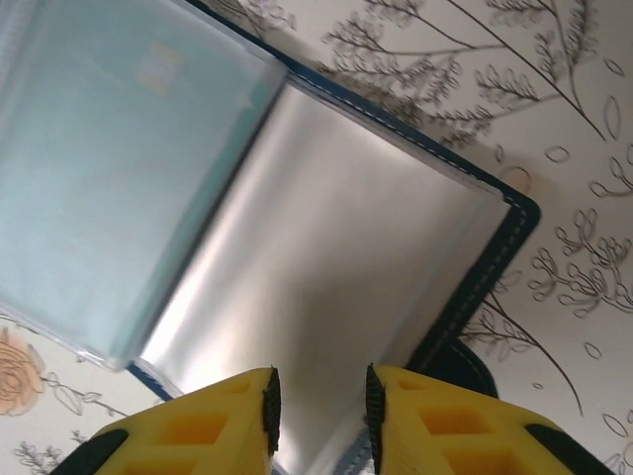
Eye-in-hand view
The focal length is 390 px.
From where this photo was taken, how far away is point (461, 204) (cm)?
10.1
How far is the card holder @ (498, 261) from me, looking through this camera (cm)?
10.7
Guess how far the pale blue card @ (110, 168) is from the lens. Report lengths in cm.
10.0
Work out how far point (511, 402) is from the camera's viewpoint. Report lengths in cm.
12.2
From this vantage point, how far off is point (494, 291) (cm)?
11.5
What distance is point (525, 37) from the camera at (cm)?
10.3
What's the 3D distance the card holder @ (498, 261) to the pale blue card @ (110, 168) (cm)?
10.8
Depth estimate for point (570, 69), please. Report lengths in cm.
10.4
